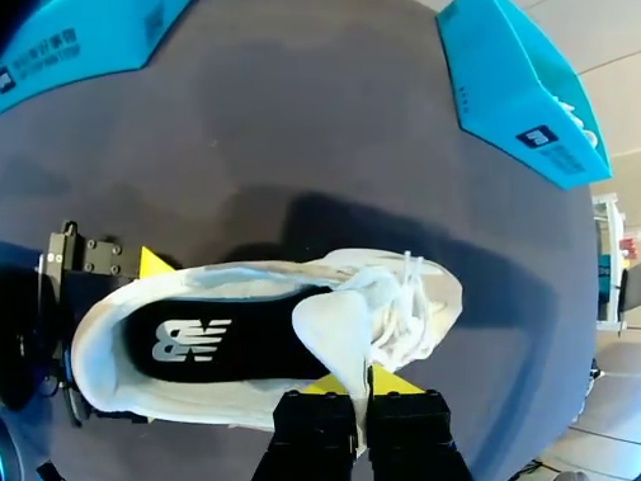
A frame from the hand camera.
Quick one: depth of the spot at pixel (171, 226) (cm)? Approx. 20.0cm
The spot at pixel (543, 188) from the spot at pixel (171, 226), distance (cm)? Approx. 58.1cm
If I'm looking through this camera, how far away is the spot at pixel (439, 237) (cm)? Approx. 27.5cm
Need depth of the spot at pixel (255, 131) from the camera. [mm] Approx. 231mm
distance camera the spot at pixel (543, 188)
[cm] Approx. 37.5cm
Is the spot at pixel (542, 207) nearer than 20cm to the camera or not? No
